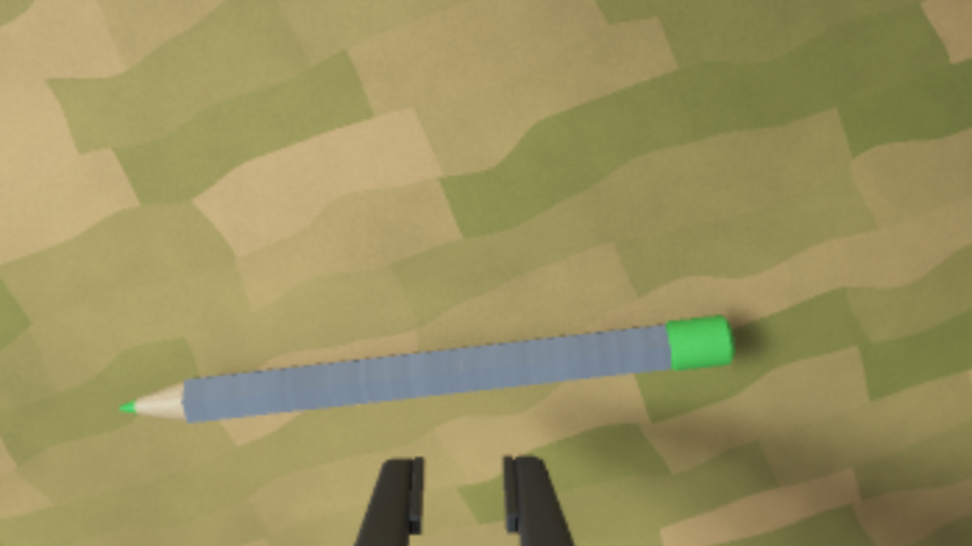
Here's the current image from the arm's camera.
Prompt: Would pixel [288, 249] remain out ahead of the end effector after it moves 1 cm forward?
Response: yes

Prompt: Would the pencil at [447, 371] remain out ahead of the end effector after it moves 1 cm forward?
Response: yes

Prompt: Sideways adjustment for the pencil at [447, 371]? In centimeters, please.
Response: left: 0.3

